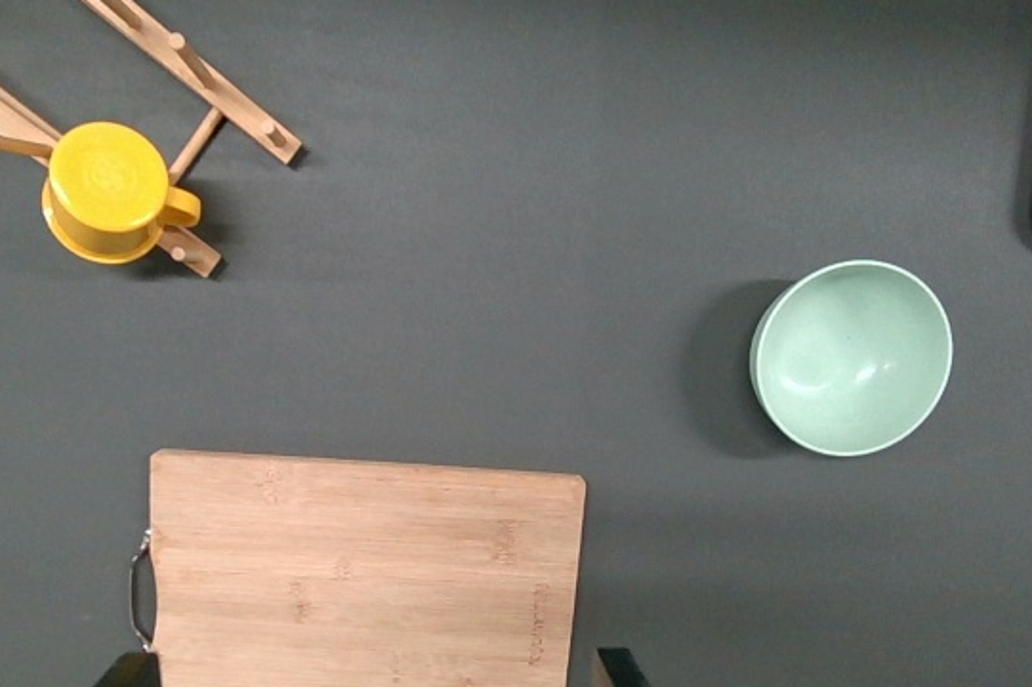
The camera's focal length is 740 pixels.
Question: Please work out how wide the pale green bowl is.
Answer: Roughly 13.2 cm

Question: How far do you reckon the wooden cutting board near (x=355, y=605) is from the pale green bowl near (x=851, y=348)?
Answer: Roughly 42.2 cm

